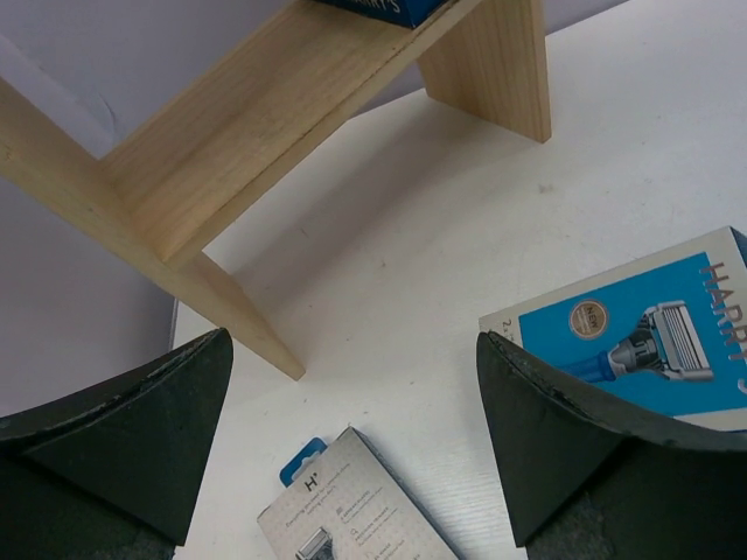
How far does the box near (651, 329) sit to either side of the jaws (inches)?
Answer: 6.9 inches right
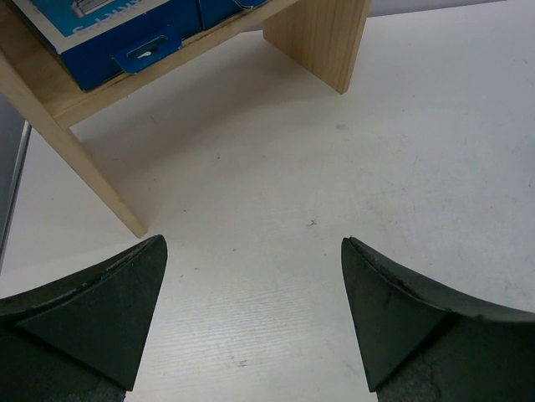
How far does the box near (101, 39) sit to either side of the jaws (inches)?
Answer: 4.5 inches left
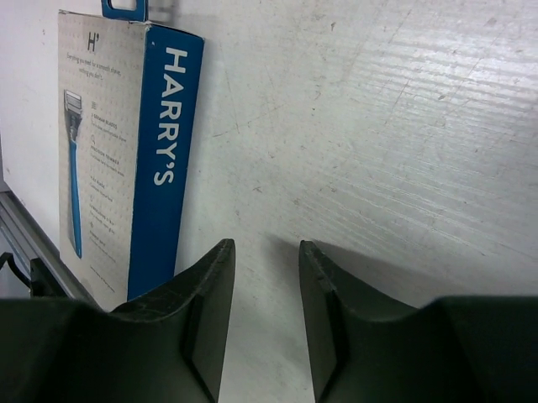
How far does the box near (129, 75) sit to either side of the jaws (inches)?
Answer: 2.6 inches left
